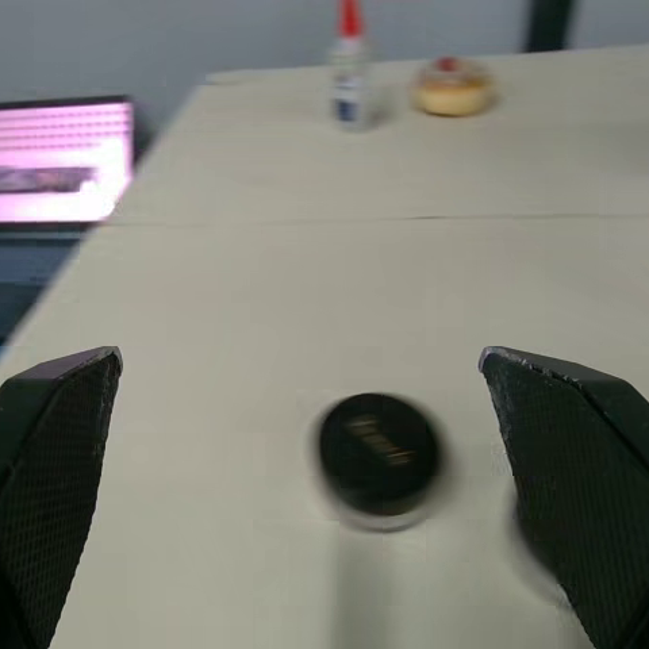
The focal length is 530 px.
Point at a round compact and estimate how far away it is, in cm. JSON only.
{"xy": [377, 442], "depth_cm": 21.4}
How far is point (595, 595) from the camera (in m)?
0.068
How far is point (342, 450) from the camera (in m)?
0.212
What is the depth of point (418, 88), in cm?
51.8
